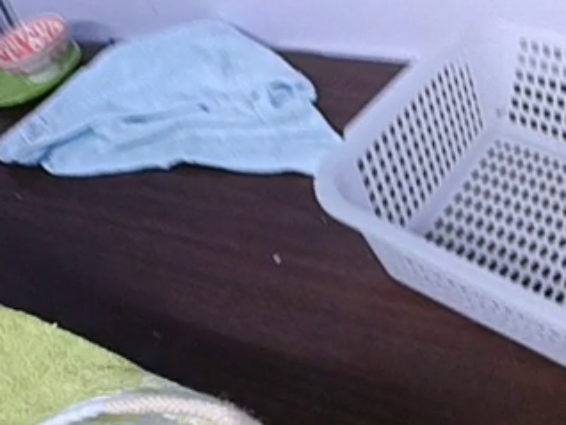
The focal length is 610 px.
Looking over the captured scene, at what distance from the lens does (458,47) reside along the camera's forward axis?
475mm

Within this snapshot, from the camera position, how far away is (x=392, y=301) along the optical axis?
439mm

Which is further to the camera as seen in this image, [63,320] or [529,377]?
[63,320]

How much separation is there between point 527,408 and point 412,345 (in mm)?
93

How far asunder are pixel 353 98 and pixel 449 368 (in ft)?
1.056

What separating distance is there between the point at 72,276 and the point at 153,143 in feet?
0.552

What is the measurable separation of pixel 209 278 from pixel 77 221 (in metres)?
0.167

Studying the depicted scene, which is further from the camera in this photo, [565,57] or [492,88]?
[492,88]

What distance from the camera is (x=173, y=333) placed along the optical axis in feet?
1.487

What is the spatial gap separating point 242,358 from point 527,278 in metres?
0.218

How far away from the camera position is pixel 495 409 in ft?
1.195

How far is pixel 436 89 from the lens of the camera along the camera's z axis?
46.2 centimetres

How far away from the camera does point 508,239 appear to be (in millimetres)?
449

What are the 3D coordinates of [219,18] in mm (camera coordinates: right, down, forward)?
(-79, -249, 745)

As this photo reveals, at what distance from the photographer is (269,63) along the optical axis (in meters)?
0.646

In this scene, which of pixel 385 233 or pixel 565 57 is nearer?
pixel 385 233

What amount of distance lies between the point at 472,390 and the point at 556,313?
11.1 cm

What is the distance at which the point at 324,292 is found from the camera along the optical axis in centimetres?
45.6

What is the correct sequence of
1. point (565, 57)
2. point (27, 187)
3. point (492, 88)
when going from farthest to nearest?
point (27, 187), point (492, 88), point (565, 57)

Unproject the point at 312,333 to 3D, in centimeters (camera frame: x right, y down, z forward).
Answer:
(2.2, 8.7, 43.2)

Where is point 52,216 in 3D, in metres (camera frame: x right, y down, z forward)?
(-0.231, 0.004, 0.577)

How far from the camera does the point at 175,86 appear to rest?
2.093 ft

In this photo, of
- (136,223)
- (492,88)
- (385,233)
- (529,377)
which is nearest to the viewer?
(385,233)
